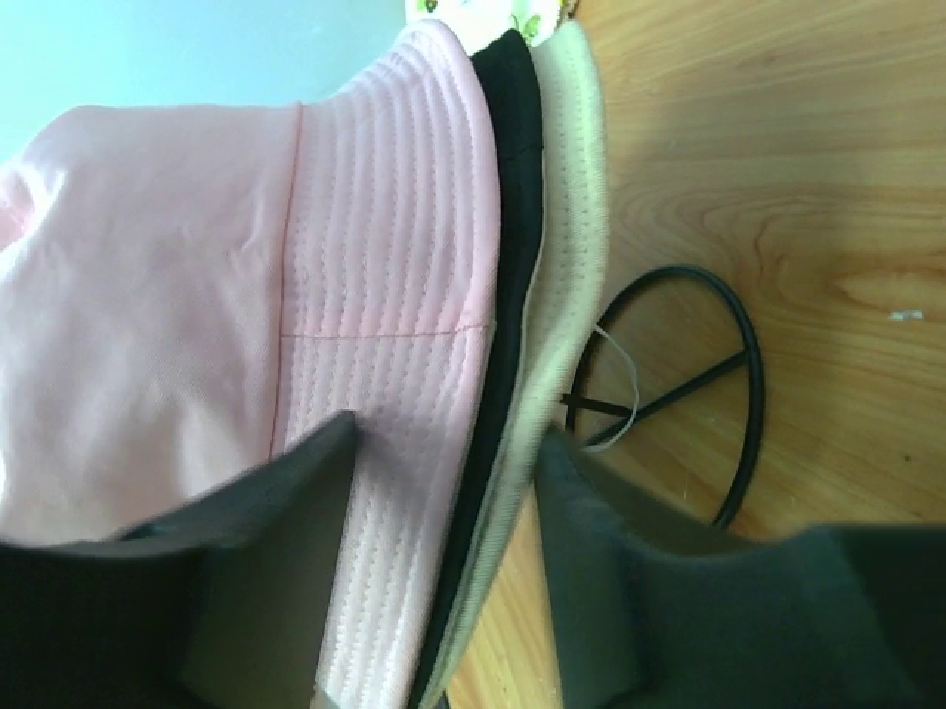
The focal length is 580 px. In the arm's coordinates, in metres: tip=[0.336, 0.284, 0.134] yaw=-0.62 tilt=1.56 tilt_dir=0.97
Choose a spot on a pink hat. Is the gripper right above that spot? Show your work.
Pink hat: at (225, 276)
Spot straight below the gripper: (802, 498)
Offset right in the picture ~ 0.003 m
Offset up in the picture ~ 0.028 m
Picture right, in the arm's axes = (cos(yaw), sin(yaw)) = (cos(-0.62), sin(-0.62)) = (0.814, -0.581)
Picture up, in the arm's axes = (-sin(yaw), cos(yaw)) = (0.581, 0.814)
Move = offset right * picture right + offset up * picture up = 0.003 * (0.814, -0.581) + 0.028 * (0.581, 0.814) = (0.019, 0.021) m
Target = tip + move = (0.336, 0.284) + (0.019, 0.021) = (0.355, 0.305) m
Distance to move = sqrt(0.019**2 + 0.021**2) = 0.028 m
Lined up (within 0.02 m)? 0.028 >= 0.02, so no
